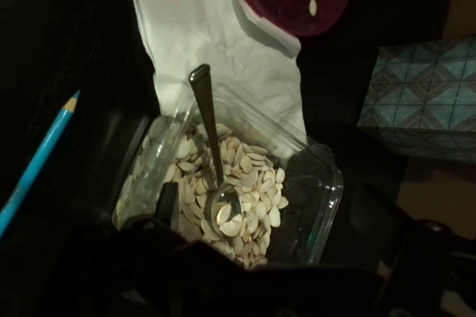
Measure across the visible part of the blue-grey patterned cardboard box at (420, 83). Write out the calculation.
Actual size: about 14.5 cm
Opposite edges: (420, 43), (420, 156)
Size in the image = 156 - 43 = 113 px
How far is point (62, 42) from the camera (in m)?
0.199
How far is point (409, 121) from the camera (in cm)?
37.3
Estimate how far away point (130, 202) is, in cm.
21.7
